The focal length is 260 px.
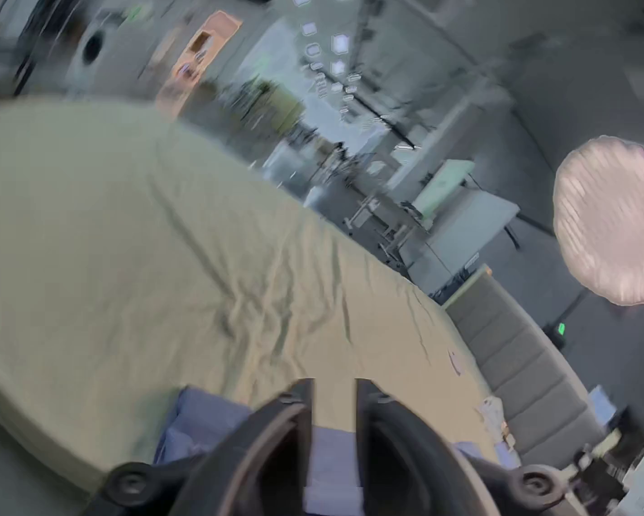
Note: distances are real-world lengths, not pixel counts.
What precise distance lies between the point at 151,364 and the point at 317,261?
1.842 ft

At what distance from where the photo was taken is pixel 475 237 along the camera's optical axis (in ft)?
9.70

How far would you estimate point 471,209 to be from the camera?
3.38 m

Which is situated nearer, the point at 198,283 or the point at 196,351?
the point at 196,351

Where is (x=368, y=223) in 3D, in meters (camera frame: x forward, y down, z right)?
(5.152, -0.713, 0.942)

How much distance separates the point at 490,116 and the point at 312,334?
7478 mm

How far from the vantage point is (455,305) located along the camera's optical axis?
4.574 ft

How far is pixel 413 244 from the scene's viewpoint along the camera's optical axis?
171.44 inches

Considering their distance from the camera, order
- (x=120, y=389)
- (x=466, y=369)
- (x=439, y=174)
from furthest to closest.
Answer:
(x=439, y=174)
(x=466, y=369)
(x=120, y=389)

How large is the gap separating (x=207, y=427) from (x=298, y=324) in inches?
10.69

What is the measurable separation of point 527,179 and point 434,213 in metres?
5.60

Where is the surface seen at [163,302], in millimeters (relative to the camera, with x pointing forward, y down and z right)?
(300, 57, -212)

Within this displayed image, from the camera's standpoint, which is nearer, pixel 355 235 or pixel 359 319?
pixel 359 319

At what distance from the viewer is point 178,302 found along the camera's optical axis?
319mm

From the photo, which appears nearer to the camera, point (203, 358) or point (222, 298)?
point (203, 358)

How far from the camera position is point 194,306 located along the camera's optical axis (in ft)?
1.09

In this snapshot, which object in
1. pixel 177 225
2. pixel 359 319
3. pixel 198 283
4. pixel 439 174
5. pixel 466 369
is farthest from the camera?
pixel 439 174

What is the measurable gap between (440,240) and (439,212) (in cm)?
81.8

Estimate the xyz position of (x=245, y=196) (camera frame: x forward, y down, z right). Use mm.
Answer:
(773, -193, -240)

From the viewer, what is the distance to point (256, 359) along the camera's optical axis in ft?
1.10

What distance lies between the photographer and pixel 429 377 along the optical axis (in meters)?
0.65

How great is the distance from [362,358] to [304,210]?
0.71 metres

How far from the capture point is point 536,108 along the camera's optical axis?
423.1 centimetres
